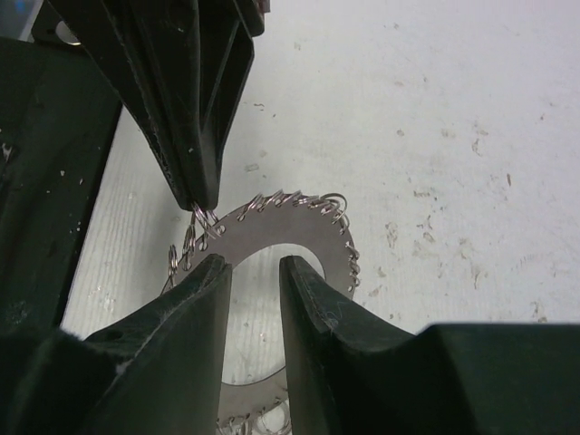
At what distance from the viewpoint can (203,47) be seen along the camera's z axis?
15.4 cm

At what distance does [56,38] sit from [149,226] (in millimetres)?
182

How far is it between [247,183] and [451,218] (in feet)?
0.573

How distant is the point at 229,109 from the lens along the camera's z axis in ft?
0.579

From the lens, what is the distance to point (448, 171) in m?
0.360

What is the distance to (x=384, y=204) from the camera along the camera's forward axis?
32.9cm

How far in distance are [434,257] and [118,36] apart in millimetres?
277

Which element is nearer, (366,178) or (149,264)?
(149,264)

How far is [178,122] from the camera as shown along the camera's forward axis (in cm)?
14.1

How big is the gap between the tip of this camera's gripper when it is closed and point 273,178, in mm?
171

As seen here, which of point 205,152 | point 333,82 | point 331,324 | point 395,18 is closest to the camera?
point 331,324

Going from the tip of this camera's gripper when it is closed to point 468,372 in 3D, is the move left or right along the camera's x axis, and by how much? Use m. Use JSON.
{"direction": "right", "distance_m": 0.028}

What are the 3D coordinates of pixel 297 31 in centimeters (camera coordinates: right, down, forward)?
(0.7, -18.1, 38.2)

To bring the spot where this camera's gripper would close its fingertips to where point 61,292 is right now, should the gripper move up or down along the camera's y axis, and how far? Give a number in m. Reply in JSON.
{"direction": "down", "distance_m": 0.030}

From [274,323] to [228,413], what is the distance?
63 mm

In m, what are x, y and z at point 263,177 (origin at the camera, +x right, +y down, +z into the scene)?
(-0.022, -0.032, 0.311)

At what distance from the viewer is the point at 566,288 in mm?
343

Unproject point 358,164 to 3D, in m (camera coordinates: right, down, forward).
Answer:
(0.057, -0.045, 0.339)

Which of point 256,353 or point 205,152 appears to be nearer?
point 205,152

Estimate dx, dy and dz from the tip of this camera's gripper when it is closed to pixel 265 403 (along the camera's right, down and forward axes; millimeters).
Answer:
(-2, 99, 98)

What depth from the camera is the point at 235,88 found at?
6.96 inches

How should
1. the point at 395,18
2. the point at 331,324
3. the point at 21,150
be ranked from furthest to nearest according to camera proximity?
1. the point at 395,18
2. the point at 21,150
3. the point at 331,324

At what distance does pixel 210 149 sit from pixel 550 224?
0.336 meters

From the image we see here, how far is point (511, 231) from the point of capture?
352 mm

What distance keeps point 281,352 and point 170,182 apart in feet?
0.507

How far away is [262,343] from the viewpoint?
0.262 m

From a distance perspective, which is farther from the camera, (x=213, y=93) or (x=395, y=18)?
(x=395, y=18)
